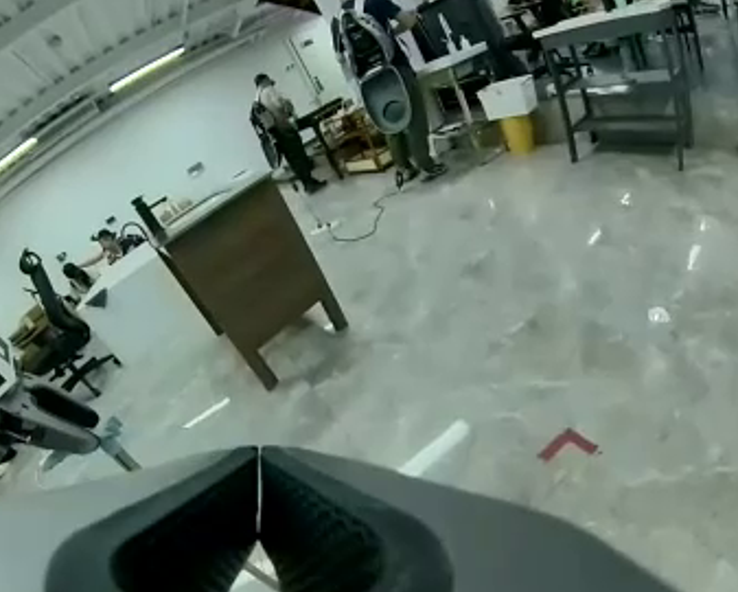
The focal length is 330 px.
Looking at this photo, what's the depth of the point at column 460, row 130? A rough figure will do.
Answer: About 268 centimeters.
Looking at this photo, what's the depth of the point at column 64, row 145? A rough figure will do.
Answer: About 290 centimeters.
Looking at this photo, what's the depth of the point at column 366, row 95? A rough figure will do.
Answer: About 227 centimeters.
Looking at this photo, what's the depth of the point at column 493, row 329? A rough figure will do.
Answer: About 118 centimeters.
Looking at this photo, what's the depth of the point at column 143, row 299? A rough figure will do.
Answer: About 190 centimeters.
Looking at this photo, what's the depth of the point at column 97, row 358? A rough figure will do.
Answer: About 203 centimeters.
